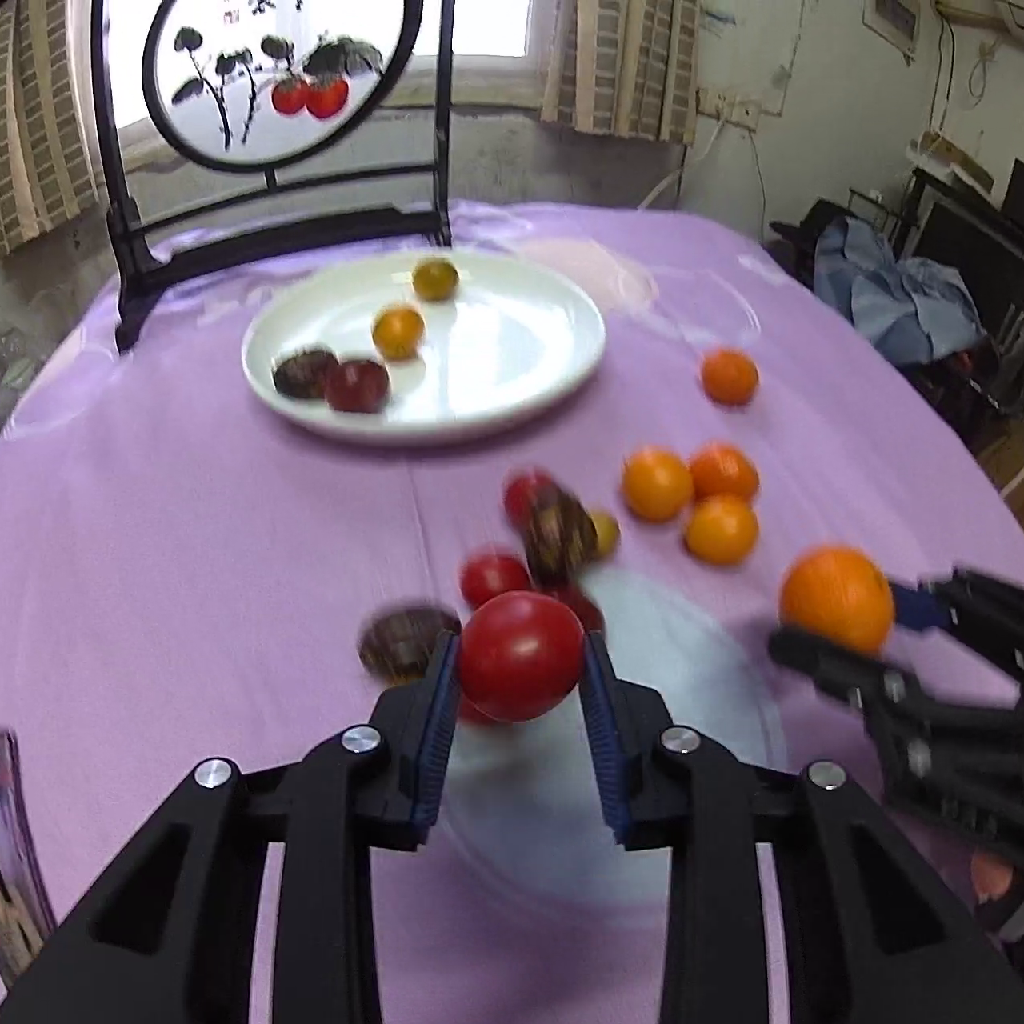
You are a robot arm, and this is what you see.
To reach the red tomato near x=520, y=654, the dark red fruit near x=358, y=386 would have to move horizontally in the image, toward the right.
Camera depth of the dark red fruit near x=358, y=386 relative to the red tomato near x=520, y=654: farther.
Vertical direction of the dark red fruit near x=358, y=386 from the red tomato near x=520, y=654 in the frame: up
